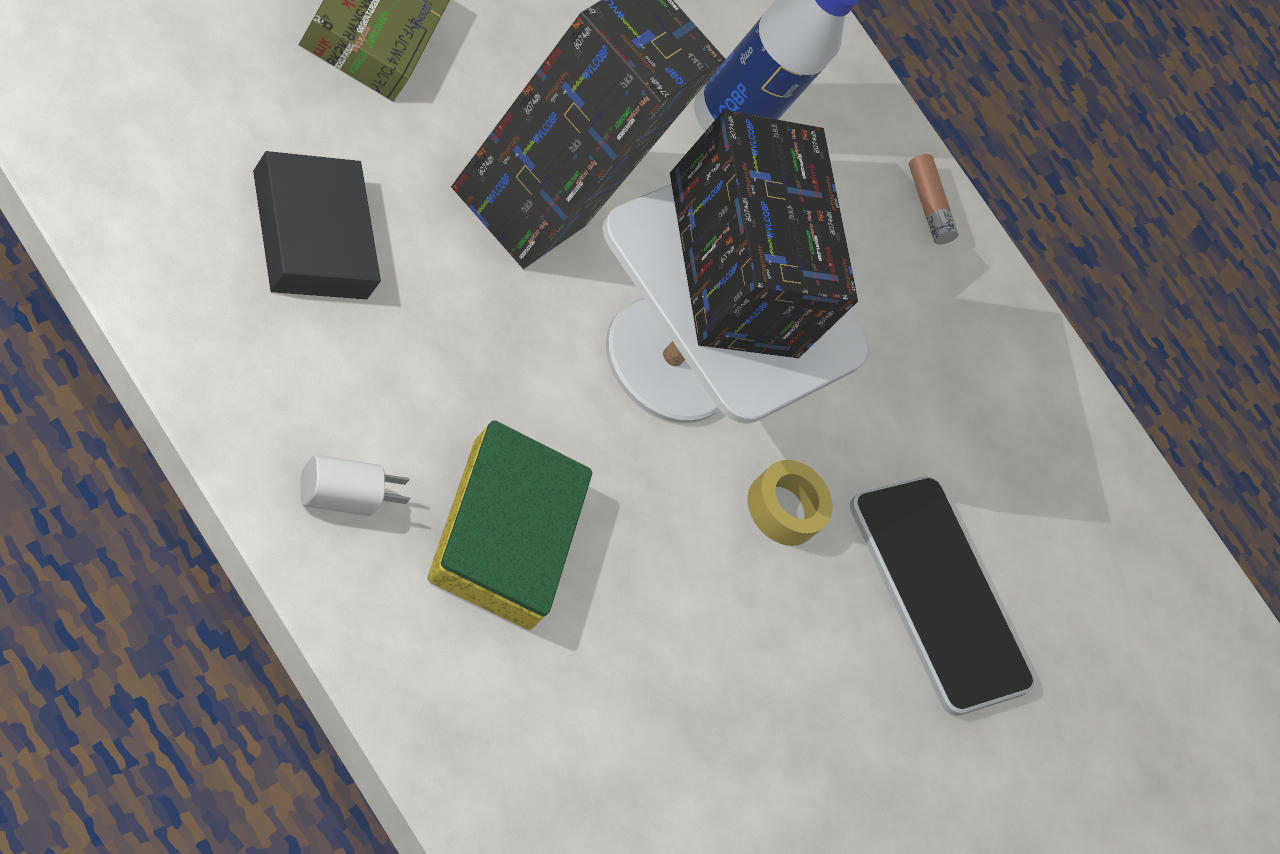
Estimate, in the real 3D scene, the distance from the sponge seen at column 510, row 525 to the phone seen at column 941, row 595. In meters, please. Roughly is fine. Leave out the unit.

0.3

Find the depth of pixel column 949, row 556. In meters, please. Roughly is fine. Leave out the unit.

1.7

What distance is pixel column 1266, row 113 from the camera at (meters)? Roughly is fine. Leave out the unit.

3.3

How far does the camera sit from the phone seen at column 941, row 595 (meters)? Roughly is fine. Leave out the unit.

1.7

